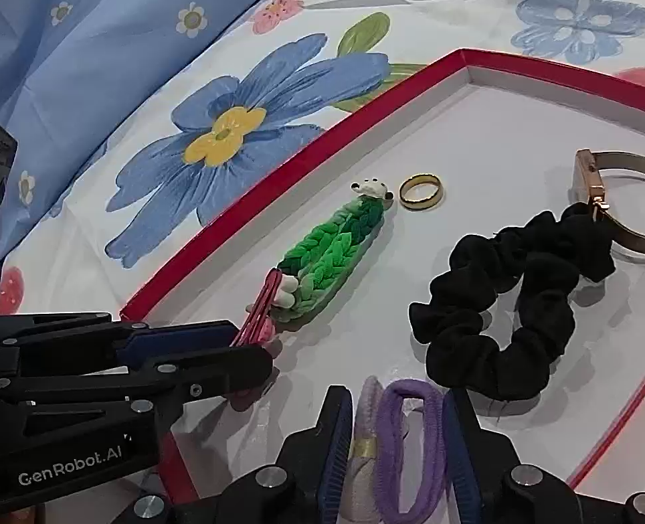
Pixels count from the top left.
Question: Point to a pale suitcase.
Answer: not visible

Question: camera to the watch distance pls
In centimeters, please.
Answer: 14.0

